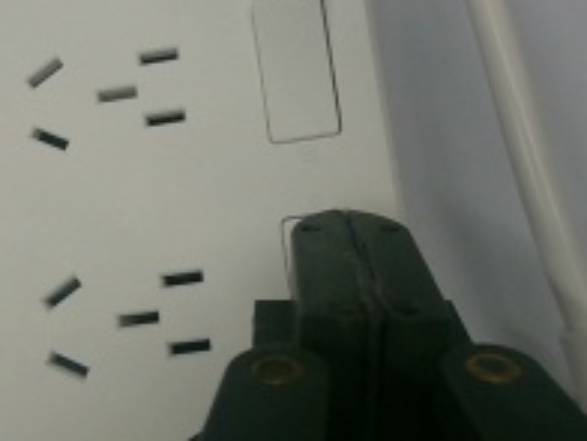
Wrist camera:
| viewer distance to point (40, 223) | 12.5 cm |
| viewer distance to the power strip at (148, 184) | 12.4 cm |
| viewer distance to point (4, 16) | 13.3 cm |
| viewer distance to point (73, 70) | 12.9 cm |
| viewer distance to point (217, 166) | 12.3 cm |
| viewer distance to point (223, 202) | 12.2 cm |
